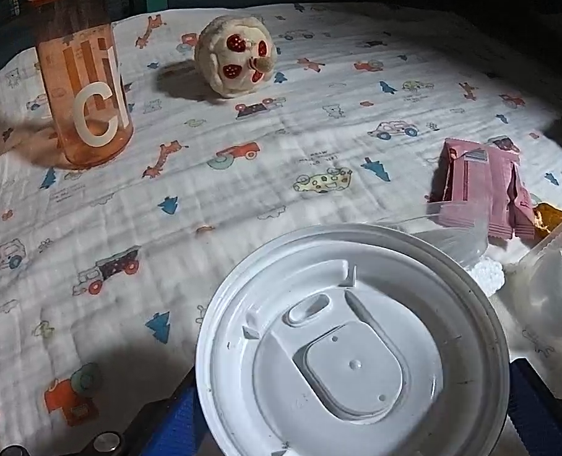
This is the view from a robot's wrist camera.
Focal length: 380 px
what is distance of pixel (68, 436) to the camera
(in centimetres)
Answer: About 17 cm from the camera.
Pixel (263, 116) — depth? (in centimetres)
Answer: Roughly 37 cm from the viewpoint.
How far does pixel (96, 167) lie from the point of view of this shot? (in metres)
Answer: That's 0.32 m.
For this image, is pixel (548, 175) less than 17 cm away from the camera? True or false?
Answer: false
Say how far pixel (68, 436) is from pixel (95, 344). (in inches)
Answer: Close to 2 in.
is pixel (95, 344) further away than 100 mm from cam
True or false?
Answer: true
